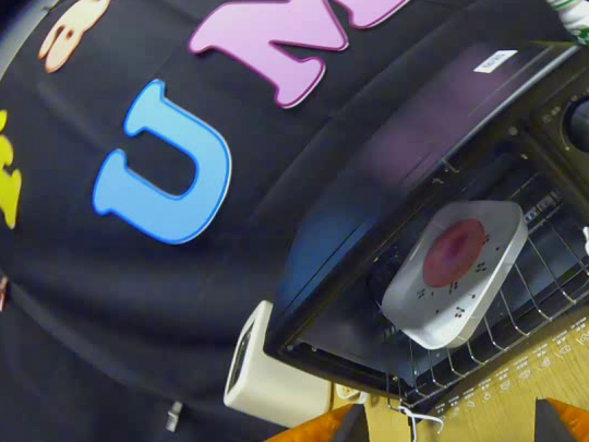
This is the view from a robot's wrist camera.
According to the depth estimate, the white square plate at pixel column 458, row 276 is 10 inches from the camera.
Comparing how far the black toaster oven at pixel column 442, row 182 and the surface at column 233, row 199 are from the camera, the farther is the surface at column 233, row 199.
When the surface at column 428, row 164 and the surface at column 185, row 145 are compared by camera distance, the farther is the surface at column 185, row 145.
